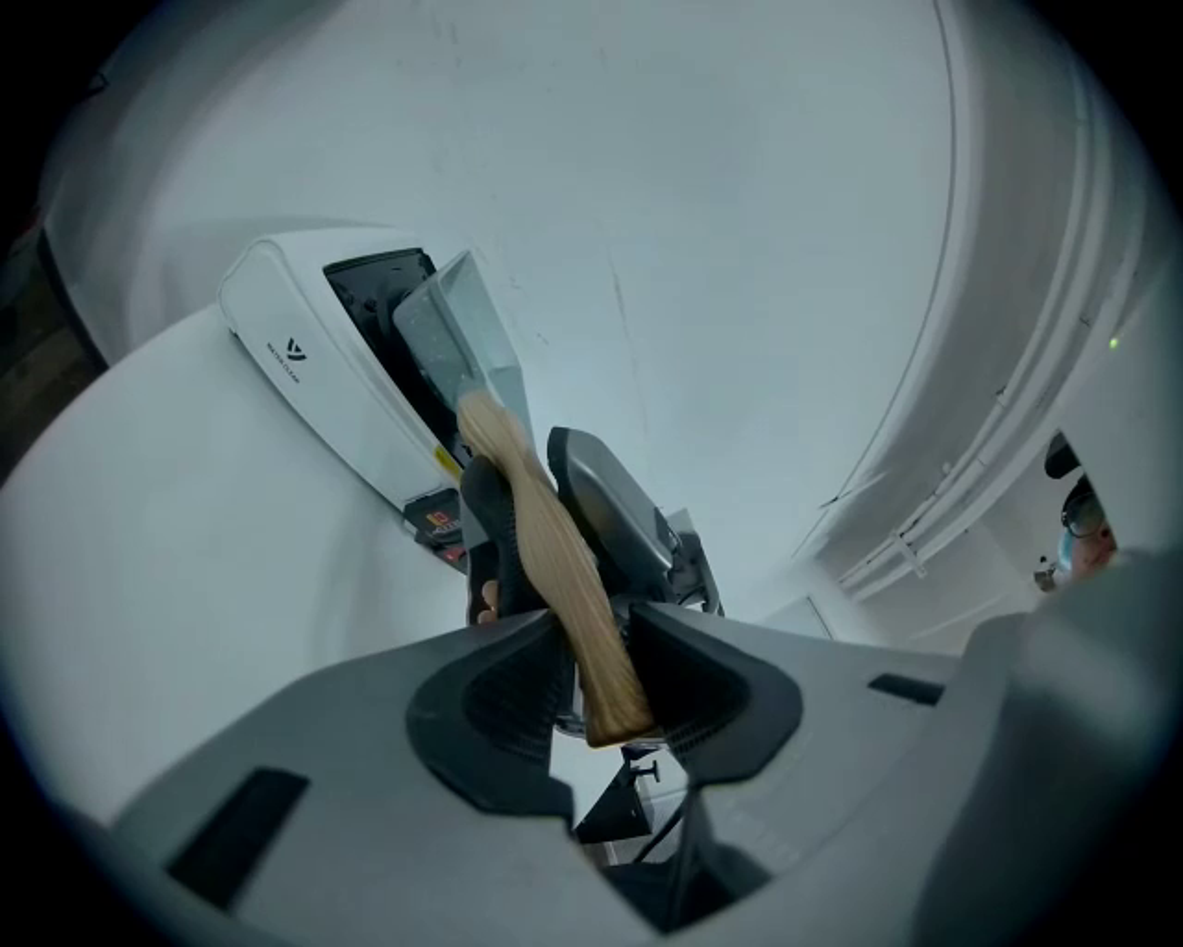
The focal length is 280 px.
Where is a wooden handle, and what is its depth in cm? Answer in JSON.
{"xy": [557, 557], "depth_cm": 9.3}
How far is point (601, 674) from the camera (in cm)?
8.0
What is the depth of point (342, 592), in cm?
14.1
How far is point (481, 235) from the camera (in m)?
0.286
